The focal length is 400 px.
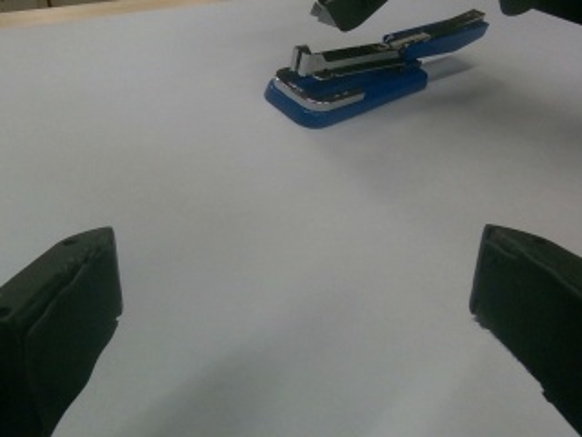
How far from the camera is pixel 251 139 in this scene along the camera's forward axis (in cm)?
24.5

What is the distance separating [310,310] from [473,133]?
0.652ft

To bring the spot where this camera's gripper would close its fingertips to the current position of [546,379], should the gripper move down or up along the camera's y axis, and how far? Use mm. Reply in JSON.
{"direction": "down", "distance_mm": 22}

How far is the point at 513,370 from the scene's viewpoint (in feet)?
0.54

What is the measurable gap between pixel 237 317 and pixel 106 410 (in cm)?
5.7

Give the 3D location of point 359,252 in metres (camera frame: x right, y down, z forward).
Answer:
(0.032, 0.016, 0.194)

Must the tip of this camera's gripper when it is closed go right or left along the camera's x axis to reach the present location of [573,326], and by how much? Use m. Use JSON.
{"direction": "right", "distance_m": 0.048}

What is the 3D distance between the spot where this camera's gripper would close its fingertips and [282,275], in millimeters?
65

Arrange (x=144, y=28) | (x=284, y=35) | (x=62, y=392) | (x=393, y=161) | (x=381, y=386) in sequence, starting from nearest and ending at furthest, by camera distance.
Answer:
(x=62, y=392), (x=381, y=386), (x=393, y=161), (x=144, y=28), (x=284, y=35)

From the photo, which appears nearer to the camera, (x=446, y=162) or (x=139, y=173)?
(x=139, y=173)

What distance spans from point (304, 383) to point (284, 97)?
18.8cm

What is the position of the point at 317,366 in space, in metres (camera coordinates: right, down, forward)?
(0.010, 0.056, 0.150)

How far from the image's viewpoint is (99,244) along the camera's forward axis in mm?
82

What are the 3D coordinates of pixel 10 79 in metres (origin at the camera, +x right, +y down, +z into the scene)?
(-0.192, -0.095, 0.252)

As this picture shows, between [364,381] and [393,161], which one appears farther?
[393,161]

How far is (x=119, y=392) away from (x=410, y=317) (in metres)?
0.12

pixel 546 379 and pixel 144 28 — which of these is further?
pixel 144 28

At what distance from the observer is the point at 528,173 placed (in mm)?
266

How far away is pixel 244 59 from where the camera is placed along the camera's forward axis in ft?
1.05

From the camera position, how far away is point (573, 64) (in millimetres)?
414

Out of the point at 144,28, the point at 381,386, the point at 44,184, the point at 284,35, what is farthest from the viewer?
the point at 284,35

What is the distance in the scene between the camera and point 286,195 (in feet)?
0.70

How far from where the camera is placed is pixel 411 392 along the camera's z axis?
15.0 centimetres

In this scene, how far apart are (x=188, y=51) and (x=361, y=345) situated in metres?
0.27

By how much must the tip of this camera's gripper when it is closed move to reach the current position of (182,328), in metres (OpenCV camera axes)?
(-0.041, 0.035, 0.037)

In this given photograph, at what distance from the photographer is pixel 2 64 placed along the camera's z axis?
263 mm

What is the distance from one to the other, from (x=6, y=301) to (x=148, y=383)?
0.09 meters
